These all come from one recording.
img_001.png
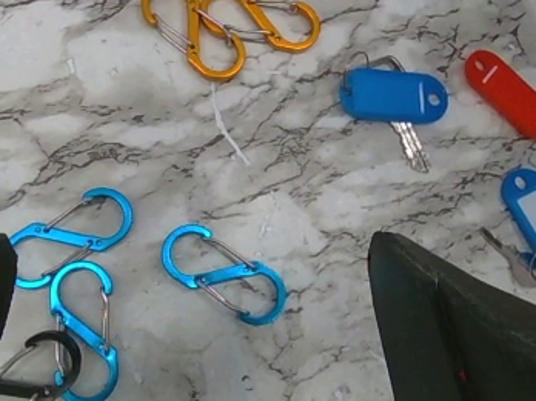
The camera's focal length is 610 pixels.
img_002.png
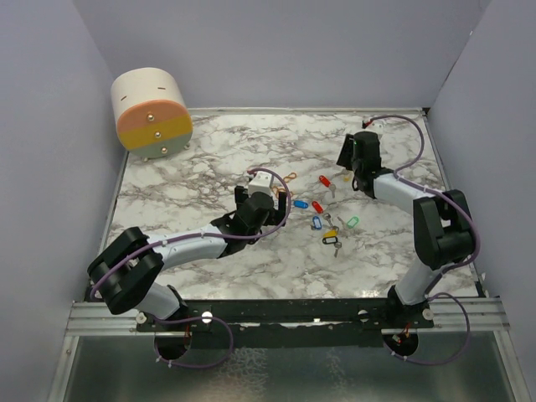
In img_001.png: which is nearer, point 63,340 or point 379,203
Point 63,340.

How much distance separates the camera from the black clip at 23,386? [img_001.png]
20.8 centimeters.

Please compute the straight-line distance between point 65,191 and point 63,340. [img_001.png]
5.6 centimeters.

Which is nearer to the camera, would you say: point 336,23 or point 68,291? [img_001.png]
Point 68,291.

